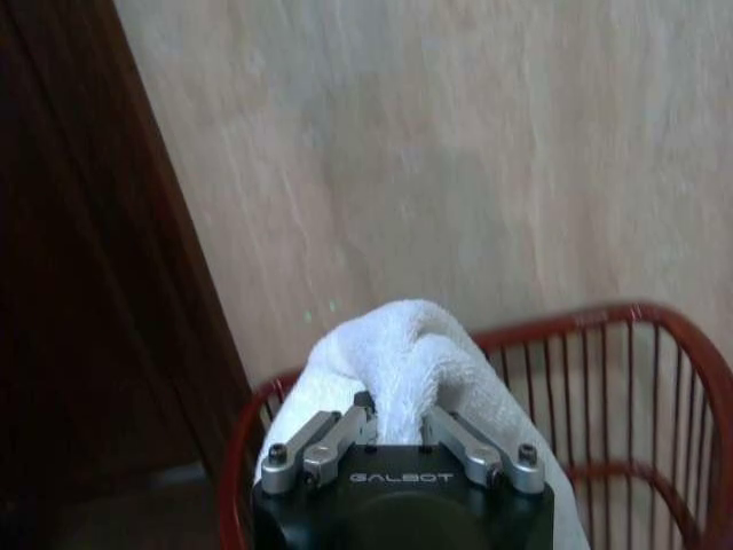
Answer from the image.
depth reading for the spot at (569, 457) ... 37 cm.
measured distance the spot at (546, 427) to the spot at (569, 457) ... 4 cm.
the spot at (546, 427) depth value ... 36 cm.
